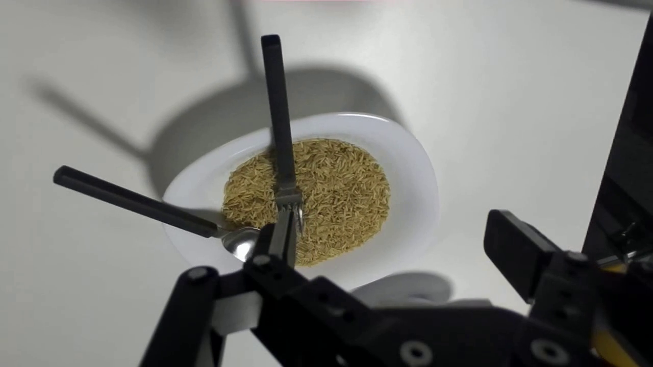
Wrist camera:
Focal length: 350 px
closest between the black-handled metal fork at pixel x=281, y=132 and pixel x=406, y=119: the black-handled metal fork at pixel x=281, y=132
pixel x=327, y=96 depth: 25 cm
foreground pick, pixel x=282, y=267 vs pixel x=519, y=179: pixel x=282, y=267
estimated depth of pixel x=581, y=152: 33 cm
pixel x=255, y=102 distance from viewpoint: 24 cm
pixel x=190, y=301 z-depth: 9 cm
point-to-point distance pixel x=581, y=152–the black-handled metal fork at pixel x=281, y=132: 29 cm
Euclidean pixel x=282, y=267–pixel x=327, y=96: 16 cm
